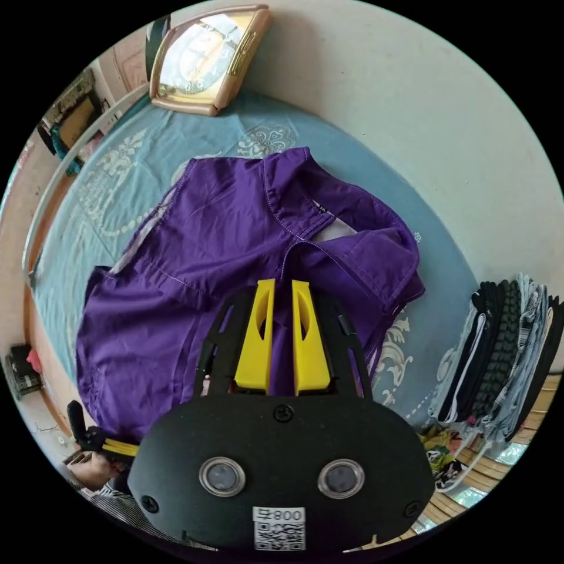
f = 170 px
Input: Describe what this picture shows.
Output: A black gripper with yellow fingers is held over a purple garment spread on a blue patterned cover, with a gold-framed clock behind it and a stack of folded fabric to the right.
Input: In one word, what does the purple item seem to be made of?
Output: Fabric
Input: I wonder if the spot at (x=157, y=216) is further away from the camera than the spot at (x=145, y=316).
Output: Yes
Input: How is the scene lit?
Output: Soft, fairly even indoor light
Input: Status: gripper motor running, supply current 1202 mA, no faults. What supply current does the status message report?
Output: The reported supply current is 1202 mA.
